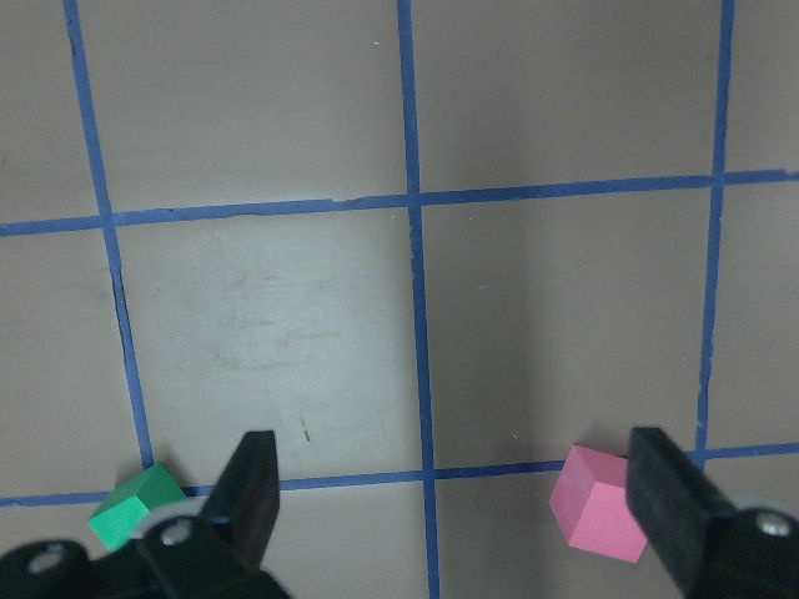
Question: Find the pink cube located at (x=599, y=501) in the image. Is the green cube located at (x=135, y=506) to the right or left of it?
Answer: Left

Question: Is it true that advancing the gripper 100 mm would make its fingertips overshoot the pink cube located at (x=599, y=501)?
Answer: No

Question: Is a 410 mm forward movement of the gripper going to overshoot the green cube located at (x=135, y=506) with the fingertips?
Answer: Yes

